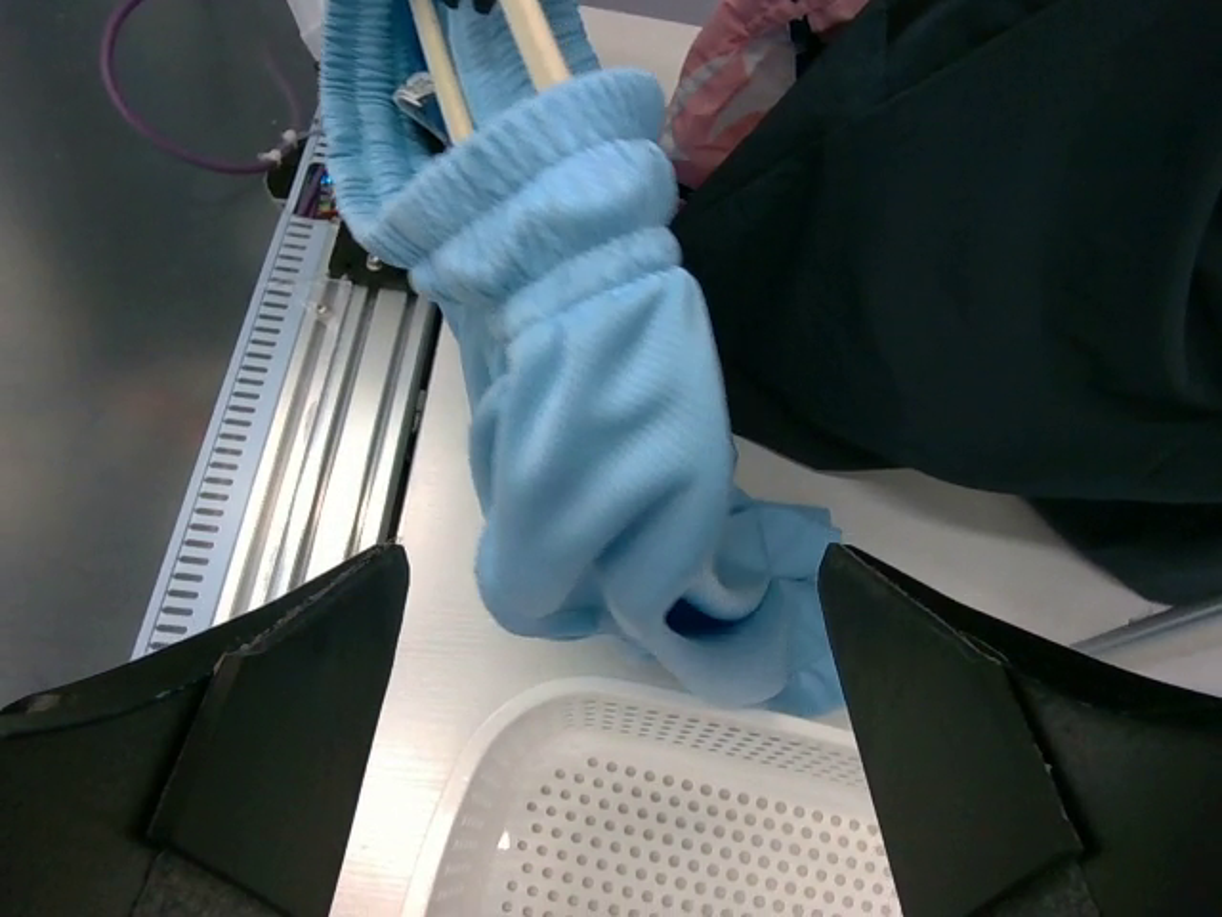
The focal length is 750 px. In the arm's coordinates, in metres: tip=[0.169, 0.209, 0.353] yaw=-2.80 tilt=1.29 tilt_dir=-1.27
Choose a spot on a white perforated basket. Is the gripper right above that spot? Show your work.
White perforated basket: pixel (604, 797)
Spot straight below the gripper: (574, 636)
Error right in the image ≈ 0.045 m
Error up in the image ≈ -0.041 m
Image right, in the arm's axes = (cos(yaw), sin(yaw)) = (cos(-2.80), sin(-2.80)) = (-0.942, -0.335)
Image up, in the arm's axes = (-sin(yaw), cos(yaw)) = (0.335, -0.942)
Move = error right × image right + error up × image up = 0.045 × (-0.942, -0.335) + (-0.041) × (0.335, -0.942) = (-0.056, 0.024) m
New position = tip + move = (0.169, 0.209) + (-0.056, 0.024) = (0.113, 0.233) m
Distance to move = √((-0.056)² + 0.024²) = 0.061 m
Lined up (within 0.02 m)? 0.061 ≥ 0.02, so no
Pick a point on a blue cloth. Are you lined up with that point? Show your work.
Blue cloth: pixel (621, 530)
Spot straight below the gripper: (574, 636)
Error right in the image ≈ 0.004 m
Error up in the image ≈ 0.011 m
Image right, in the arm's axes = (cos(yaw), sin(yaw)) = (cos(-2.80), sin(-2.80)) = (-0.942, -0.335)
Image up, in the arm's axes = (-sin(yaw), cos(yaw)) = (0.335, -0.942)
Move = error right × image right + error up × image up = 0.004 × (-0.942, -0.335) + 0.011 × (0.335, -0.942) = (0.000, -0.012) m
New position = tip + move = (0.169, 0.209) + (0.000, -0.012) = (0.169, 0.197) m
Distance to move = √(0.000² + (-0.012)²) = 0.012 m
Lined up (within 0.02 m)? 0.012 < 0.02, so yes
